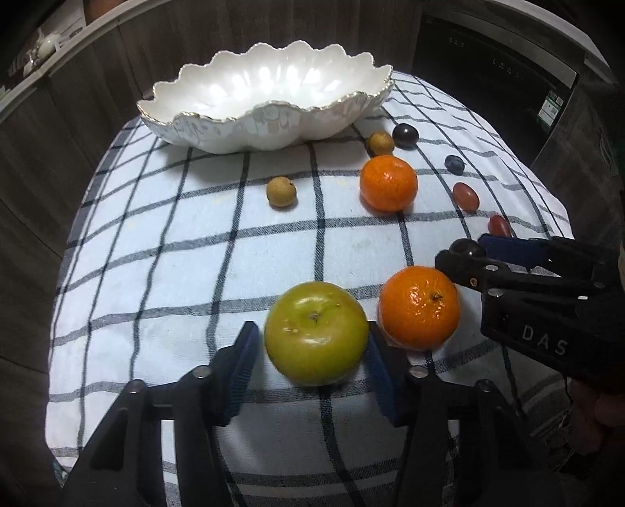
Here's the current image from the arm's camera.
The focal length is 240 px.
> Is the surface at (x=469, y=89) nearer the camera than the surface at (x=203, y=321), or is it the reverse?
The surface at (x=203, y=321)
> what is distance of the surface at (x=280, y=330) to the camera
3.6 in
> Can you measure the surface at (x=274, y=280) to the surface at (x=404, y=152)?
7.2 in
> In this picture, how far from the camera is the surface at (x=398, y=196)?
5.9 in
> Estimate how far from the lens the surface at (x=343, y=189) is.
7.2 in
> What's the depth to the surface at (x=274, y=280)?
5.8 in
